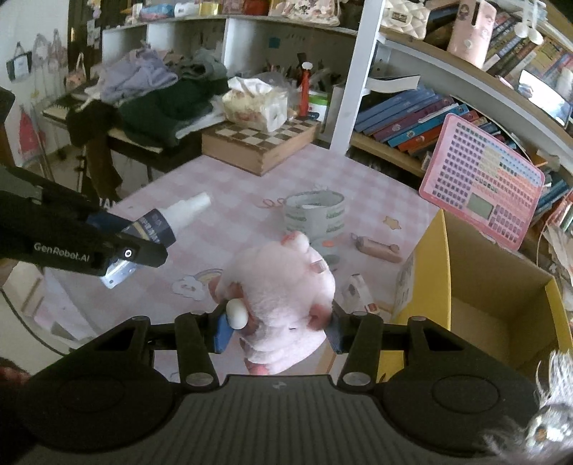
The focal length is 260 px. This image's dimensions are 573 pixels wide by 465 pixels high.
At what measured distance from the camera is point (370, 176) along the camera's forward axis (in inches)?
22.24

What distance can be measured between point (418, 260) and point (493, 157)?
0.428m

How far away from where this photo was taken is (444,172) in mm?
508

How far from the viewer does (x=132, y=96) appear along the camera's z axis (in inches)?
21.15

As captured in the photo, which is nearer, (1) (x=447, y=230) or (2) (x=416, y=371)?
(2) (x=416, y=371)

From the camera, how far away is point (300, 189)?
476 millimetres

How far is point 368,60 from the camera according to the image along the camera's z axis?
1.498 feet

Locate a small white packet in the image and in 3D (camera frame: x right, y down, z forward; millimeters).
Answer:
(358, 297), at (92, 66, 285)

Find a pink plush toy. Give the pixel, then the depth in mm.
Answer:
(282, 290), 112 mm

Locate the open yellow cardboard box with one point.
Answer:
[501,286]

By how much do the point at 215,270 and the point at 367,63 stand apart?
0.514 meters

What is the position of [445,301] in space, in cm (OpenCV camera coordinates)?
(13.5, 5.1, 17.8)

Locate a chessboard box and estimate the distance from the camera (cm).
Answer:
[265,142], 48.6 cm

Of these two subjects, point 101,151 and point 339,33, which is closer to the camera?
point 101,151

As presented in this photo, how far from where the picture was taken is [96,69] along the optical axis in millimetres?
1282

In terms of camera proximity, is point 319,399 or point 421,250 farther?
point 421,250

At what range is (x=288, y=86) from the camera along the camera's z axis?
2.048 feet

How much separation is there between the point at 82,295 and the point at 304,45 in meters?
0.942

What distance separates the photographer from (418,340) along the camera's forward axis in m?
0.069

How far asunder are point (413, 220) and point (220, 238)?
0.360 meters

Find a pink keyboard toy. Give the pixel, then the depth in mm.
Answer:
(483,186), 476 mm

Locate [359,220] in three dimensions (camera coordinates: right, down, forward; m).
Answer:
(0.140, -0.029, 0.435)
